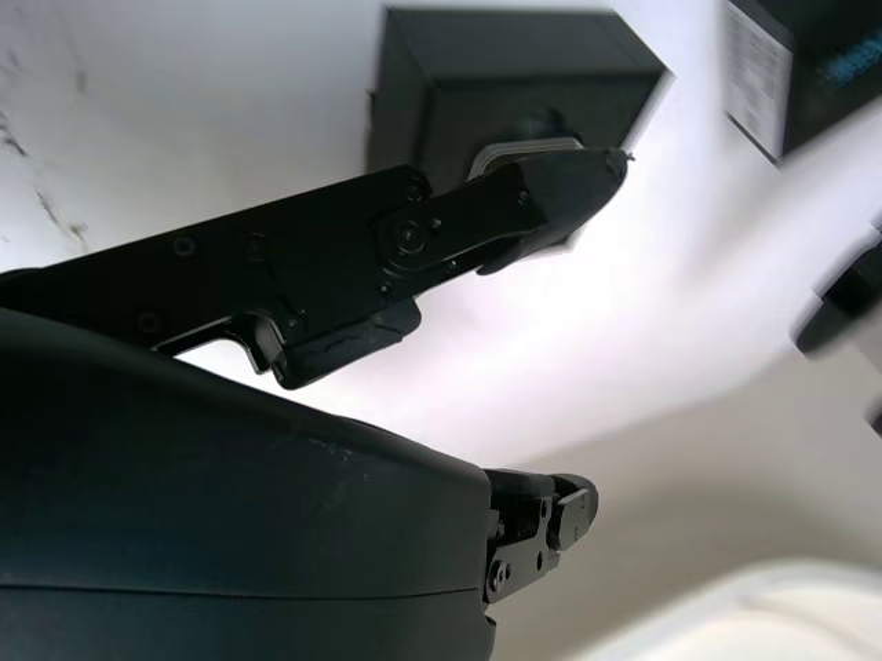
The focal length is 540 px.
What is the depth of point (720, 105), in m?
0.261
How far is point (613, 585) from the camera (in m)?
0.966
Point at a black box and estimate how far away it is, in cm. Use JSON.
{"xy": [470, 81], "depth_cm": 14.5}
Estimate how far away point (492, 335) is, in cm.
37.7
